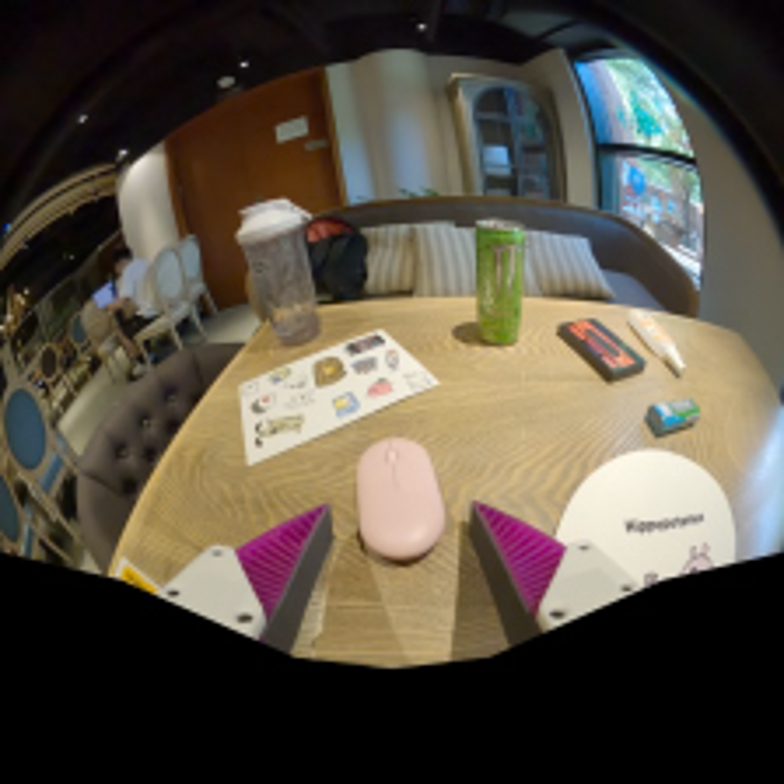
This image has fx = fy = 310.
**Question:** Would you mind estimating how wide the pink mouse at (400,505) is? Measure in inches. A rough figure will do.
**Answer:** Around 2 in, I'd say.

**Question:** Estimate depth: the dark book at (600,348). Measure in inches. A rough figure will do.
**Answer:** Maybe 12 in.

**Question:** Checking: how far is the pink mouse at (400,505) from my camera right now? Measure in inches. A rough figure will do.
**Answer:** Close to 8 in.

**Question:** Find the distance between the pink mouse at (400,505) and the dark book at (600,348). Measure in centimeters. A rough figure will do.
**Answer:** Straight line: 31 cm.

